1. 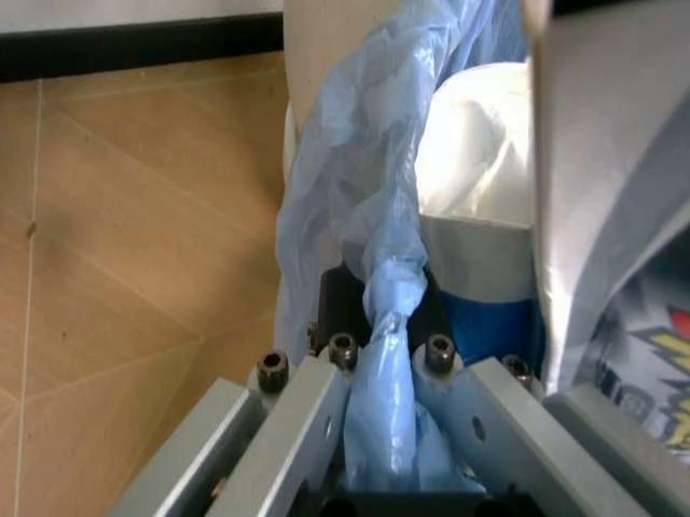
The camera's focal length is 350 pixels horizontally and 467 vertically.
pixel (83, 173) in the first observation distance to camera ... 0.54 m
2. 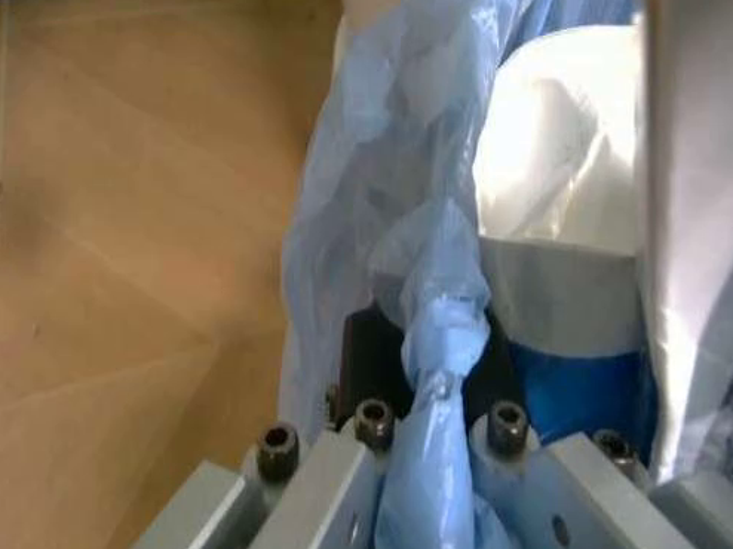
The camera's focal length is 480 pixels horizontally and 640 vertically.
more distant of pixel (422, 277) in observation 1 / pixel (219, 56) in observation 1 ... Pixel (219, 56) in observation 1
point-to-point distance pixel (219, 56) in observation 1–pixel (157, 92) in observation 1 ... 0.13 m
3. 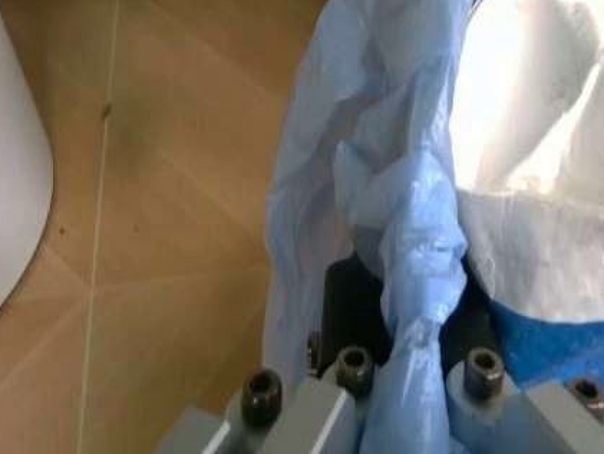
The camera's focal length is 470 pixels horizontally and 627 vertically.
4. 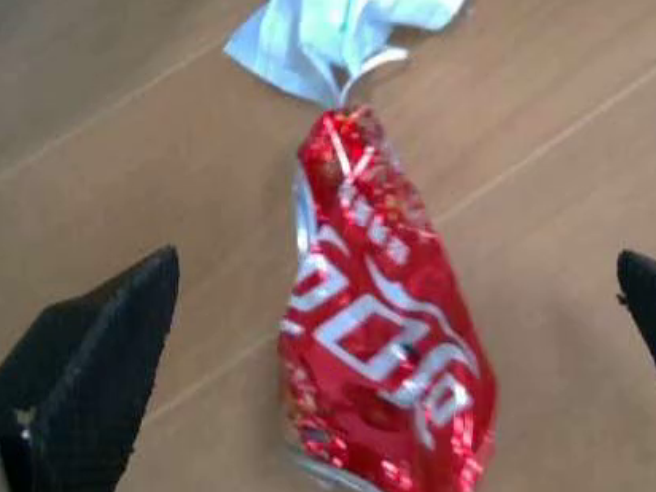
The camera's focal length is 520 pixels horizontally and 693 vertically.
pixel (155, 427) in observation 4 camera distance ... 0.22 m
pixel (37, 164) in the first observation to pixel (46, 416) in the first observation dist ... 0.31 m
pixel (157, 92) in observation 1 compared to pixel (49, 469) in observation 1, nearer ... Pixel (49, 469) in observation 1
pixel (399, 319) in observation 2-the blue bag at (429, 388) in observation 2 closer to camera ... The blue bag at (429, 388) in observation 2
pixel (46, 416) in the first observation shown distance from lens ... 0.40 m
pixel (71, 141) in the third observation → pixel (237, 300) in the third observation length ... 0.26 m
